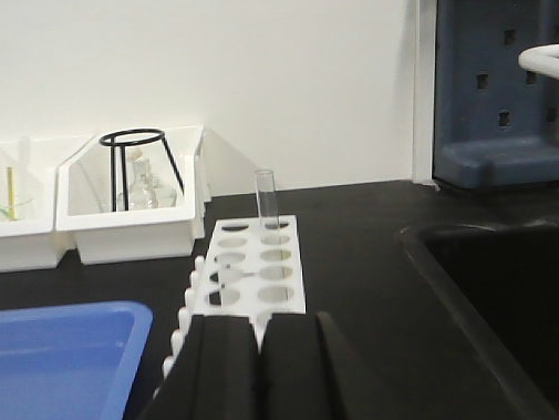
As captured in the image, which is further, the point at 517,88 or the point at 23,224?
the point at 517,88

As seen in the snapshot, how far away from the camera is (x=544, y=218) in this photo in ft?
2.21

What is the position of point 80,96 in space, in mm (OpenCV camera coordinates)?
(-287, -162, 779)

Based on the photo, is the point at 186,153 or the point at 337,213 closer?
the point at 186,153

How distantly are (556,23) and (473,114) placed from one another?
0.511ft

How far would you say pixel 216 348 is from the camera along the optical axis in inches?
3.86

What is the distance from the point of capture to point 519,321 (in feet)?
2.28

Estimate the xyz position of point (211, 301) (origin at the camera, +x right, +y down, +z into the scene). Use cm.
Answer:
(-4.4, 6.0, 35.7)

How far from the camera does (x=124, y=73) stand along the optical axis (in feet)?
2.53

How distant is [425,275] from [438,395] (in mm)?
184

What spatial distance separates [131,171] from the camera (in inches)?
26.09

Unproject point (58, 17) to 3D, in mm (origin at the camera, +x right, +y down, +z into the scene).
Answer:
(-302, -263, 740)

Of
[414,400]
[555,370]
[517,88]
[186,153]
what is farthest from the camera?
[517,88]

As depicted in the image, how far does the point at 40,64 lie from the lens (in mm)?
760

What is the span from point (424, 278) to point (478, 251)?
0.14 metres

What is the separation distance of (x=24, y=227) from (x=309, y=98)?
16.79 inches

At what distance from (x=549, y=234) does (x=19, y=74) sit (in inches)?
28.51

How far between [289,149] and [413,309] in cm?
38.8

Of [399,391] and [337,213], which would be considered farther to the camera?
[337,213]

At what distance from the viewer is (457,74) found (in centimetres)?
78.0

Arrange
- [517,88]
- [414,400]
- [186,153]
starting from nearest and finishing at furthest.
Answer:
1. [414,400]
2. [186,153]
3. [517,88]

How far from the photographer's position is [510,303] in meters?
0.69

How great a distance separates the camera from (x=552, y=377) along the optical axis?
727mm
